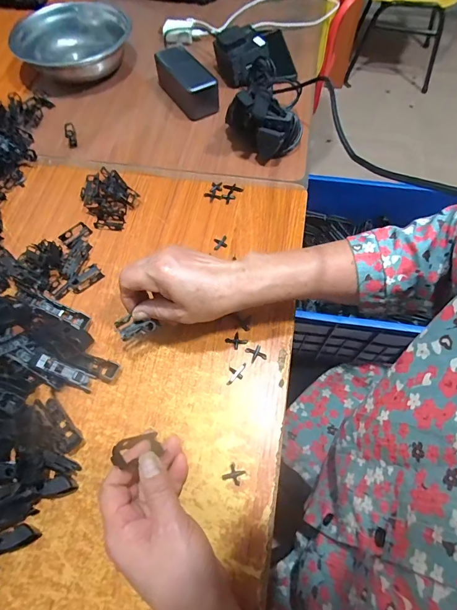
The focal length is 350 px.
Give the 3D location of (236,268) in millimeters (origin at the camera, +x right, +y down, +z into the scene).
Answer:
(7, -35, 335)

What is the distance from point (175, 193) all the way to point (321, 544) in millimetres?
447

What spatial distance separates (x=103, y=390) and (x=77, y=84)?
1.889 ft

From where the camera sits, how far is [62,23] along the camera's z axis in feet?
2.128

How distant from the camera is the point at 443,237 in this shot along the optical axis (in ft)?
1.052

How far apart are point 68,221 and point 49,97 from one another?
29.9 centimetres

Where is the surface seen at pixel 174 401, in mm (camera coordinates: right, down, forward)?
(-56, 101, 368)

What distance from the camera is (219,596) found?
0.245m

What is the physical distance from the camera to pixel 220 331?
1.316ft

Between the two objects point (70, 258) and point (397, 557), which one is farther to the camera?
point (70, 258)

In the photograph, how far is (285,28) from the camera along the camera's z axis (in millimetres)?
695

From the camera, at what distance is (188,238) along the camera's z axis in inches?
18.36

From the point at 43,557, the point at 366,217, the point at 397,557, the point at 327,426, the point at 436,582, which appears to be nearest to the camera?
the point at 436,582

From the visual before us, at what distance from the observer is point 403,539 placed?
0.221m

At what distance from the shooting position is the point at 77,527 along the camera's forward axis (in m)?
0.319

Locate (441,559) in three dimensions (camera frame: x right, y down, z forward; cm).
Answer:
(11.6, 13.9, 19.1)

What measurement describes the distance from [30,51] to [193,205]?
0.458 metres

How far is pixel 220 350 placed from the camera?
0.391 meters

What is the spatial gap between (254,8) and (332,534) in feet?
3.080

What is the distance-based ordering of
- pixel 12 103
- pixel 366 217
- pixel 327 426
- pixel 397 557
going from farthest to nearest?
pixel 366 217 > pixel 12 103 > pixel 327 426 > pixel 397 557

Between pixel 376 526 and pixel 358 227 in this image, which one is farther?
pixel 358 227

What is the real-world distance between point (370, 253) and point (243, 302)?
129 mm

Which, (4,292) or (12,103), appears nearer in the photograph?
(4,292)
